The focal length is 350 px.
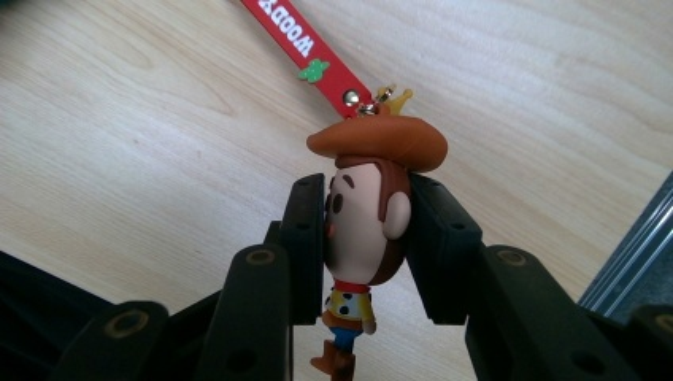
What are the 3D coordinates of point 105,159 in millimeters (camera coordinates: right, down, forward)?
(-126, -17, 188)

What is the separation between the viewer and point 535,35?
0.581 feet

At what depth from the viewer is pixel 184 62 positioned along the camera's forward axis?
17.9cm

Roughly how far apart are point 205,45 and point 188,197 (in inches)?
3.21

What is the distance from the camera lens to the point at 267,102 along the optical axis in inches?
7.19

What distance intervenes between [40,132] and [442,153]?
0.210 m

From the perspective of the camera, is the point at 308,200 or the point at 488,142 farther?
the point at 488,142

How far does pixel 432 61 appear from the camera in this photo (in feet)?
0.588

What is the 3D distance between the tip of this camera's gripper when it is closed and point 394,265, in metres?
0.025

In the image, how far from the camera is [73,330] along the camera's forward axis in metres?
0.208

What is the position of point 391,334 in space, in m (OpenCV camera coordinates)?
(0.033, 0.087, 0.207)

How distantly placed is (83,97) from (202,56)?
0.068 metres

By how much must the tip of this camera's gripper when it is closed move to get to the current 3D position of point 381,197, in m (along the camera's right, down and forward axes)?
(0.003, -0.005, -0.023)

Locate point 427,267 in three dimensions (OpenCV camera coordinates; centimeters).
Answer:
(2.2, 1.8, 8.1)

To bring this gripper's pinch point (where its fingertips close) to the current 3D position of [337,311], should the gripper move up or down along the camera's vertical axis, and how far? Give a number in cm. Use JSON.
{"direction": "down", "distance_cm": 2.5}

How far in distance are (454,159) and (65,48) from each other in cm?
21.3

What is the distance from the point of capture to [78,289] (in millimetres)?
202

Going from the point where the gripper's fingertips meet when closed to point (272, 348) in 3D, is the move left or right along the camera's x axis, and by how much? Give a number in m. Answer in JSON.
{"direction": "left", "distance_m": 0.018}

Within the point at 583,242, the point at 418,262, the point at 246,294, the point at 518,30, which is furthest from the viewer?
the point at 583,242

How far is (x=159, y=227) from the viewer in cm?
19.4

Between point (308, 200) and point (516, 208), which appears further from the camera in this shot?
point (516, 208)

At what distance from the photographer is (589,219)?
0.195 meters

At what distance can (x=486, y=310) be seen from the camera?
2.64 inches

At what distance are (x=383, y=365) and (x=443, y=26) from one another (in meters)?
0.197

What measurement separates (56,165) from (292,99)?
135mm

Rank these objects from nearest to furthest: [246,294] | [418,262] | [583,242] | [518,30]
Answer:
1. [246,294]
2. [418,262]
3. [518,30]
4. [583,242]
